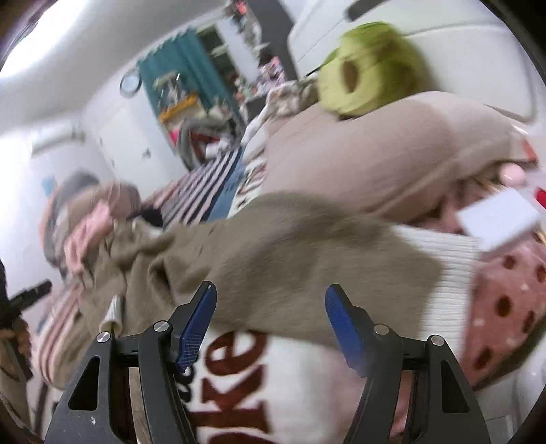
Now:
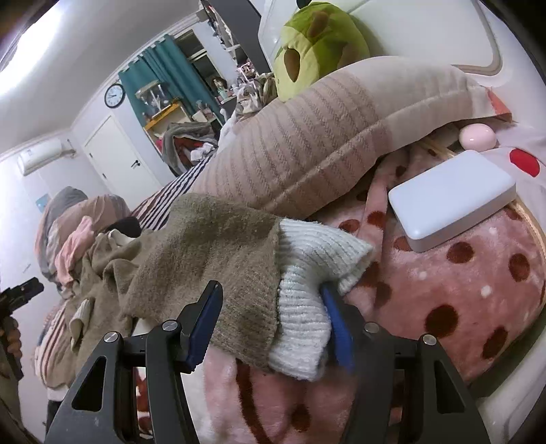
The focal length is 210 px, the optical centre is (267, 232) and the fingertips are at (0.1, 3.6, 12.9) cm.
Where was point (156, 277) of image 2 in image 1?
[247, 277]
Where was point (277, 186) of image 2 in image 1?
[386, 197]
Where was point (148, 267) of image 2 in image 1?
[237, 266]
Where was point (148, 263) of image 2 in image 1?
[238, 261]
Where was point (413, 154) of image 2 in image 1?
[466, 182]
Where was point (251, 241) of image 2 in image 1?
[365, 246]
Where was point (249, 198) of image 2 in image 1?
[359, 203]
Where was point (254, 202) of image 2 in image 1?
[363, 208]
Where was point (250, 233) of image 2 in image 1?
[364, 237]
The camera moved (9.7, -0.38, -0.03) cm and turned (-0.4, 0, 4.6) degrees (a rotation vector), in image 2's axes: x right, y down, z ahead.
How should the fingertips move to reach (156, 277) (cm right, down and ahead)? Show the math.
Same point in image 1: (247, 277)
Lens distortion: too large to triangulate
Depth by eye ~ 19.1 cm
Right of the camera ~ -11.5 cm
Down from the camera ~ 4.7 cm
Offset = (right, down, depth) - fingertips = (-11.5, 4.7, 19.1) - (0.1, 3.6, 12.9) = (-11.6, 1.1, 6.2) cm
Between the fingers? no
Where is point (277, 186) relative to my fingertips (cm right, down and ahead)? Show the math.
Same point in image 1: (386, 197)
Lens distortion: too large to triangulate
Depth by eye ~ 17.3 cm
Right of the camera = (x - centre x) * depth / focal length = (277 - 267) * 17.3 / 210 = 0.8 cm
Down from the camera = (y - centre y) * depth / focal length = (186 - 232) * 17.3 / 210 = -3.8 cm
Offset = (right, down, depth) - fingertips = (0.8, -3.8, 17.3) - (0.1, 3.6, 12.9) = (0.7, -7.4, 4.4) cm
Between the fingers? no
